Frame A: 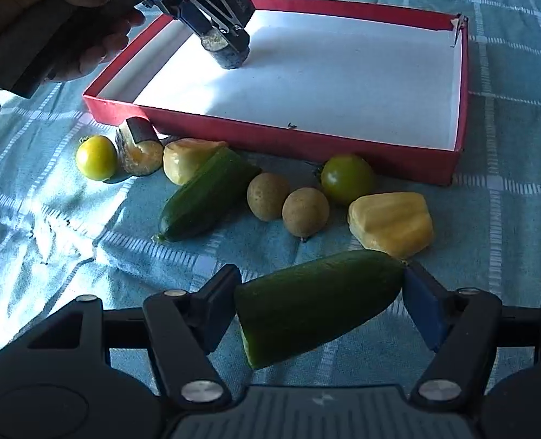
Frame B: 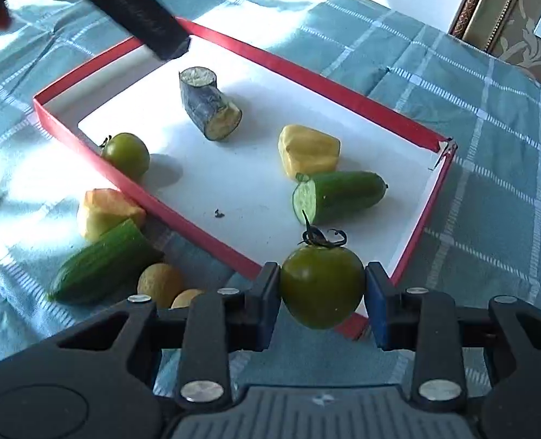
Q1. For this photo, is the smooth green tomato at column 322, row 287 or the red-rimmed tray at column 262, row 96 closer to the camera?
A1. the smooth green tomato

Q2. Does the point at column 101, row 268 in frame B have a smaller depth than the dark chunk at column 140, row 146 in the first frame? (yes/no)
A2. yes

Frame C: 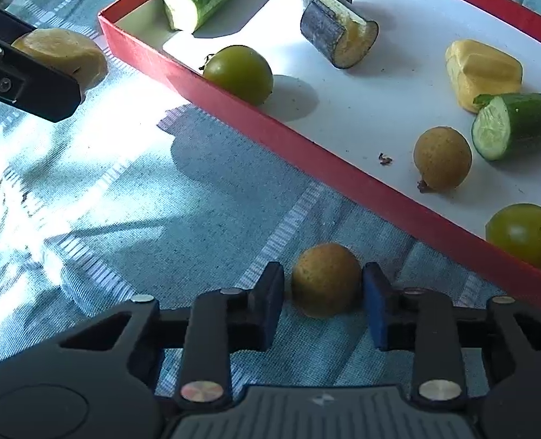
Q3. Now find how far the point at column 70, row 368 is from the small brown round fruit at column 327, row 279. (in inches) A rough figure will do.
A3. approximately 4 in

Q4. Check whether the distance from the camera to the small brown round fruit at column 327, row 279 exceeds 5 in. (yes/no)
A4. yes

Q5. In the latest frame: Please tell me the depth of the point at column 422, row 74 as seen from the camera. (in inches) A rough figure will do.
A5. approximately 9 in

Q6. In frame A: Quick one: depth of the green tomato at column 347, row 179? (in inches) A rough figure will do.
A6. approximately 10 in

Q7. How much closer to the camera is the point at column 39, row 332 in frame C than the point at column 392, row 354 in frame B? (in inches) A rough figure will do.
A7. 3 in

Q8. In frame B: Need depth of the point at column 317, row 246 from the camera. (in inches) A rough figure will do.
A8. approximately 6 in

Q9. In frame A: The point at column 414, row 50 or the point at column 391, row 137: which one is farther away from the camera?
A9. the point at column 414, row 50

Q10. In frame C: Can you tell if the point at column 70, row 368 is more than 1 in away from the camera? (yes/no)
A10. yes

